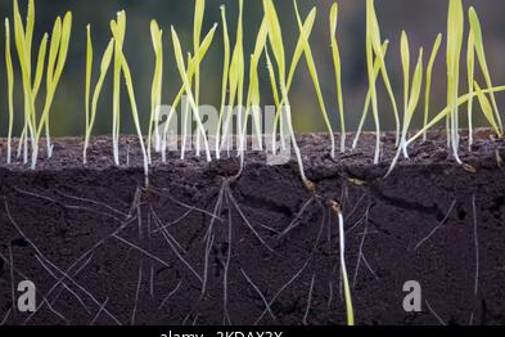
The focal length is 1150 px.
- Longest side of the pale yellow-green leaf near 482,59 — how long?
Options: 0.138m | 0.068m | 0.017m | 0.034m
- 0.068m
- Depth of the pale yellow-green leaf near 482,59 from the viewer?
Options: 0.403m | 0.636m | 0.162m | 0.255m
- 0.636m
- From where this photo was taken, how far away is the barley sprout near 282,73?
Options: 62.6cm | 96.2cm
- 62.6cm
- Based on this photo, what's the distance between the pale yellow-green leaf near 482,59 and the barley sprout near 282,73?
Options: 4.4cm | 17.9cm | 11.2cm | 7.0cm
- 11.2cm
